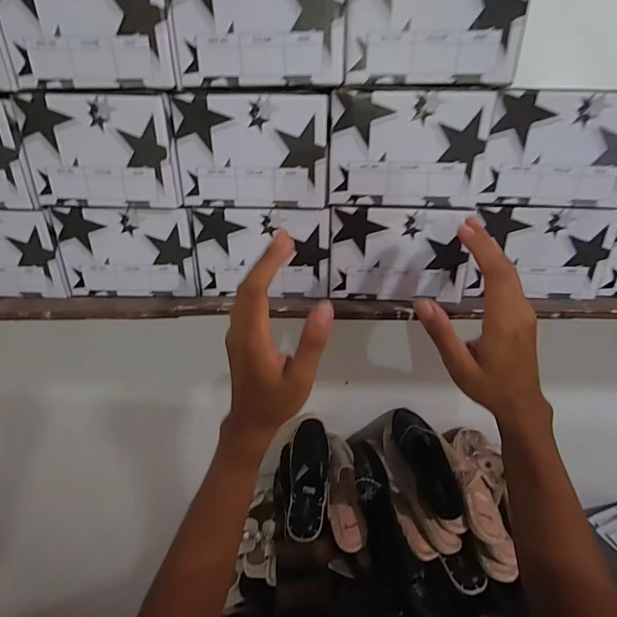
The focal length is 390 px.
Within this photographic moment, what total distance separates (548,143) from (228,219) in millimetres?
320

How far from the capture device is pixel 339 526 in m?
0.752

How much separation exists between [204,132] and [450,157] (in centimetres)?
23.4

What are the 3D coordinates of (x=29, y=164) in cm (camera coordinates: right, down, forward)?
(-27.6, -14.2, 38.6)

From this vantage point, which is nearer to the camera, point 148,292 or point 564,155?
point 564,155

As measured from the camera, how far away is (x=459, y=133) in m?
0.359

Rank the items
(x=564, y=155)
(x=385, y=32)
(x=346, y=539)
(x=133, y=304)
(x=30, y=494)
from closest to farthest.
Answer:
1. (x=385, y=32)
2. (x=564, y=155)
3. (x=133, y=304)
4. (x=346, y=539)
5. (x=30, y=494)

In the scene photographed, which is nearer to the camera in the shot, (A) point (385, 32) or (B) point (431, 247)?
(A) point (385, 32)

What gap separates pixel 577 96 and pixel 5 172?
54.6 centimetres

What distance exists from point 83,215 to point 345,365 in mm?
592

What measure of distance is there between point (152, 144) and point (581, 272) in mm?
463

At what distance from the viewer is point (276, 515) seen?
84.2cm

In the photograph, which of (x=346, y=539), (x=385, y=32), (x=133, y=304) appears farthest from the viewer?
(x=346, y=539)

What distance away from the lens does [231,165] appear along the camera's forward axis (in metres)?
0.383

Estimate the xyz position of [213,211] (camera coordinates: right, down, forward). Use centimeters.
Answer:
(-10.0, -10.2, 40.8)

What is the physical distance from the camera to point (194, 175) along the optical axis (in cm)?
38.9

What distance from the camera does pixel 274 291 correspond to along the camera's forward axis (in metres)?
0.444

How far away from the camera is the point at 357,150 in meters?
0.373

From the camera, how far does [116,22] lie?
0.329 meters

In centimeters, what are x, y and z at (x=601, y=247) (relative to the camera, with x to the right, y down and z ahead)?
(31.2, -6.4, 41.5)

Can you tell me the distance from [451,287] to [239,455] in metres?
0.277

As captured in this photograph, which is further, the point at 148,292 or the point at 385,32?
the point at 148,292

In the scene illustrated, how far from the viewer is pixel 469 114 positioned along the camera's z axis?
35.2cm
